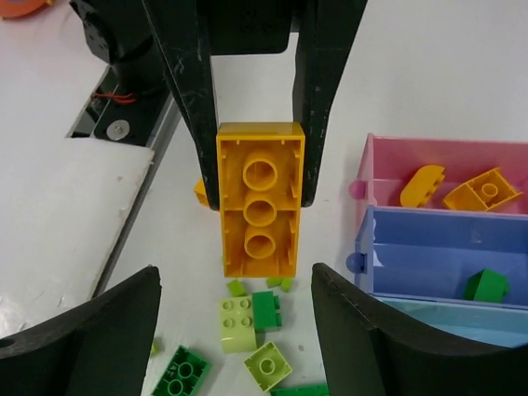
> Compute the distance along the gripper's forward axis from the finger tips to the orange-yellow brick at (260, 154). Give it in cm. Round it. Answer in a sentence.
I'd say 3 centimeters.
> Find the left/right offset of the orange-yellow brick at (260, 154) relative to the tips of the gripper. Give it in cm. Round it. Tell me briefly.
1 centimeter to the right, roughly.
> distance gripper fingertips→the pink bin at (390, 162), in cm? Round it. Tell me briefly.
About 27 centimeters from the pink bin at (390, 162).
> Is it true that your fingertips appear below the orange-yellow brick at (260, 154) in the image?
Yes.
